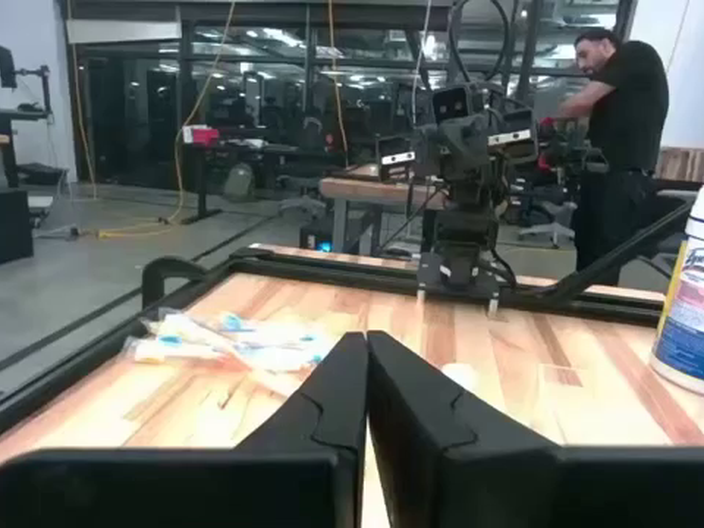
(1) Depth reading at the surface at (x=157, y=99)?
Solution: I'd estimate 4.92m.
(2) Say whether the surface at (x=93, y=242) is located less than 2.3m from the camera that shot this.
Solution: no
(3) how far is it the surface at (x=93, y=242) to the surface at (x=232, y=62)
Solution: About 2.32m, straight-line.
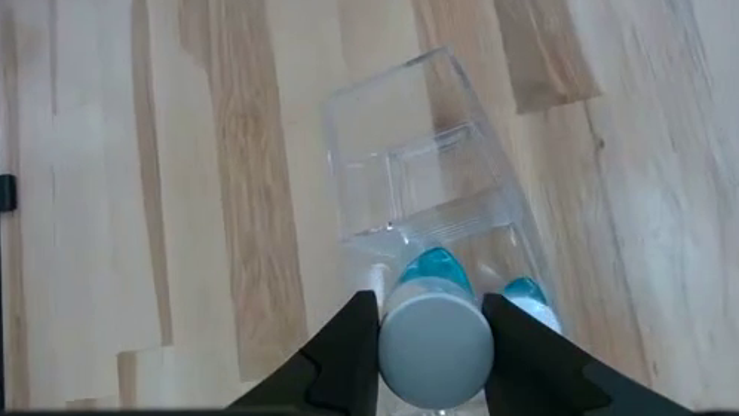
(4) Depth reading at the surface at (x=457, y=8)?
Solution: I'd estimate 0.26m.
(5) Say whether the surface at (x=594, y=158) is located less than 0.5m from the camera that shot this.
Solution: yes
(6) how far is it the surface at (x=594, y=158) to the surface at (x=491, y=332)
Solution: About 0.17m, straight-line.
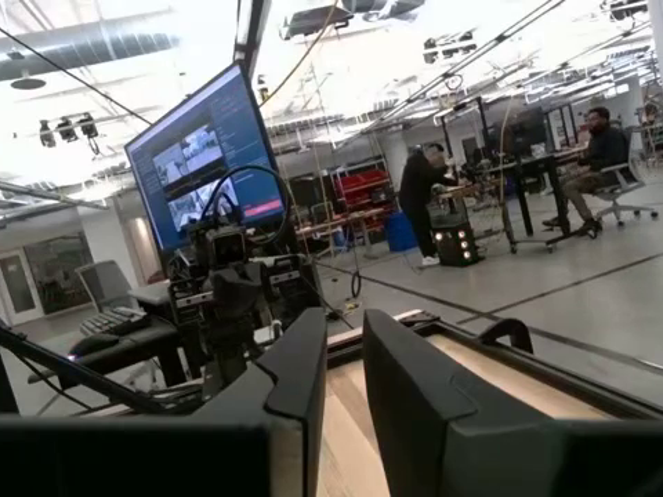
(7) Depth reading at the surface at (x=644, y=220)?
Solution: I'd estimate 5.12m.
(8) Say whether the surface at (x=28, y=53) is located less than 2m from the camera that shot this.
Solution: no
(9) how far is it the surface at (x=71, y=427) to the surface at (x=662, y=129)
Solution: About 6.73m, straight-line.
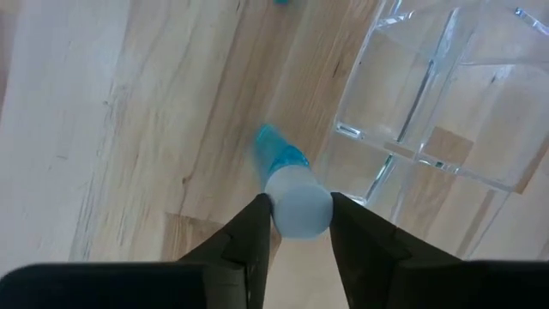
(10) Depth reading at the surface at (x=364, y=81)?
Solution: I'd estimate 0.19m.
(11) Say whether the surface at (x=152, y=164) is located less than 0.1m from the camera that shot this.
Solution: no
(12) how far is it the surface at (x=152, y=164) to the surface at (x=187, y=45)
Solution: About 0.07m, straight-line.
